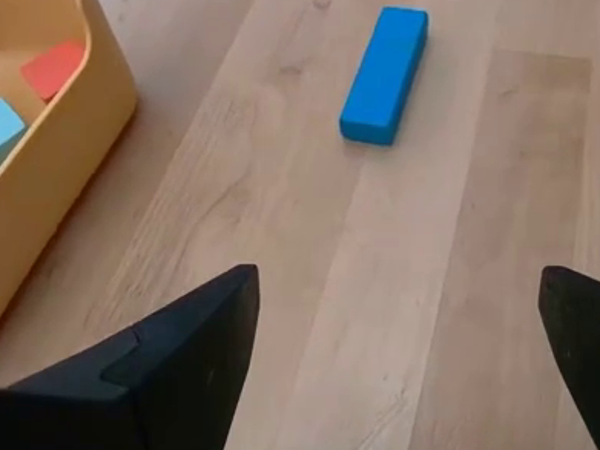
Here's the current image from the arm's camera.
Can you confirm the jaws are lined up with the blue bar near <384, 52> to within 3 cm?
A. Yes
B. No
Answer: B. No
After going 8.4 cm forward, am I still short of the blue bar near <384, 52>?
A. Yes
B. No
Answer: A. Yes
